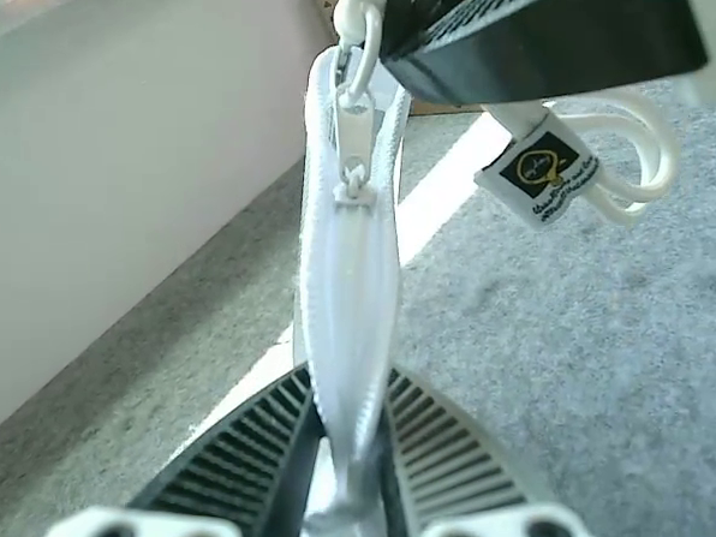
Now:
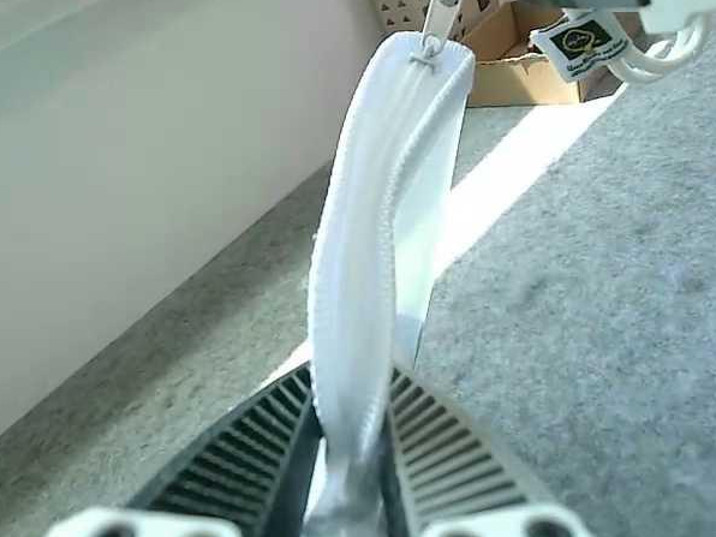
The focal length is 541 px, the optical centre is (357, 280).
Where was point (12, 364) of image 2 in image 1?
out of view
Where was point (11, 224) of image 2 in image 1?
out of view
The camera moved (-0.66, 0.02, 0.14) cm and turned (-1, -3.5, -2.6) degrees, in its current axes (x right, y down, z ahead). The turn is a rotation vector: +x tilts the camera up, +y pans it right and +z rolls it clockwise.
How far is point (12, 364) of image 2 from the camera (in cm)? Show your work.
In image 1: out of view, so can't triangulate
Depth ≈ 49.4 cm
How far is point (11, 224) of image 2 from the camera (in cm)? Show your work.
In image 1: out of view, so can't triangulate
Depth ≈ 46.6 cm
